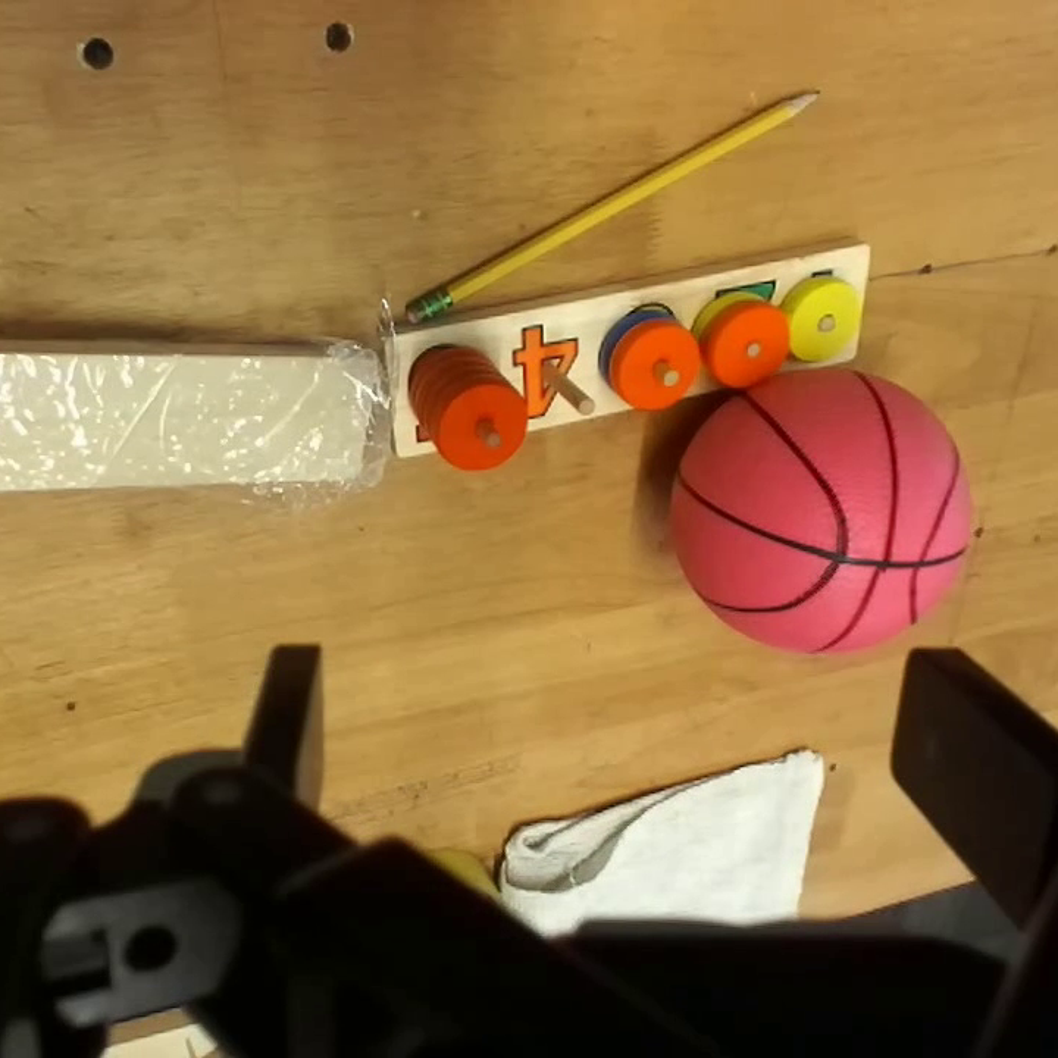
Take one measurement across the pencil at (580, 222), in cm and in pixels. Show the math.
Physical size ≈ 18.3 cm
Opposite edges: (406, 318), (818, 94)
Size in pixels = √((818 − 406)² + (318 − 94)²) = 469 px
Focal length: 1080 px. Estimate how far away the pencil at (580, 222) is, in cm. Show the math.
Distance from the camera = focal length × physical size ÷ size in pixels = 1080 × 18.3 ÷ 469 = 42.1 cm
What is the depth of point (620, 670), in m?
0.552
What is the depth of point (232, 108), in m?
0.369
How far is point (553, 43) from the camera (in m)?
0.388
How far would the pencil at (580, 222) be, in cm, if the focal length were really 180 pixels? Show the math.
Distance from the camera = focal length × physical size ÷ size in pixels = 180 × 18.3 ÷ 469 = 7.0 cm
